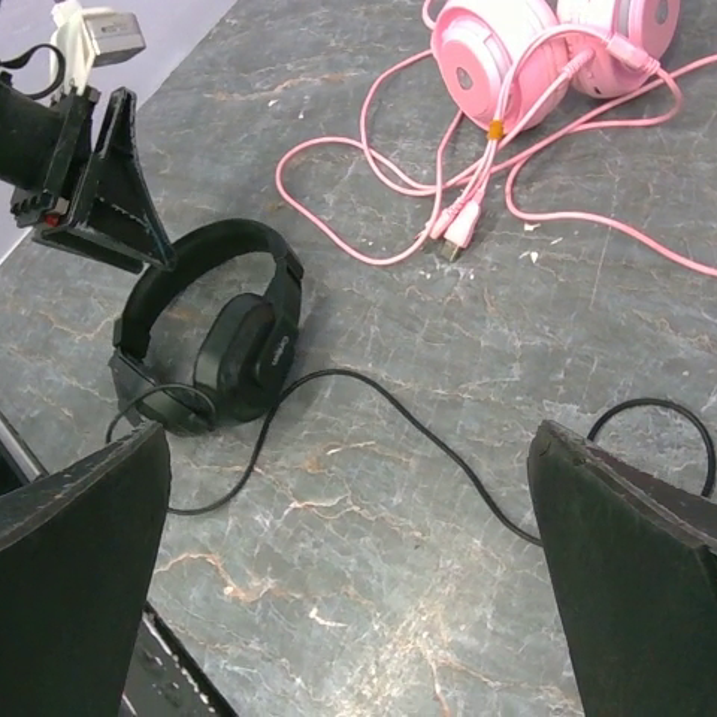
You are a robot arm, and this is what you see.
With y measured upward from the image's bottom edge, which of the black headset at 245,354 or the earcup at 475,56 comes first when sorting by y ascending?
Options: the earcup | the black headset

the black headset

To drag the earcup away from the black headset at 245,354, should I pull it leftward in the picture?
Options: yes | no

no

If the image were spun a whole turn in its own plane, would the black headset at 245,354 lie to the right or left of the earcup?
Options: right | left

left

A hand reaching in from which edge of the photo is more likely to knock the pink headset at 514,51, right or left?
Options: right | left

right

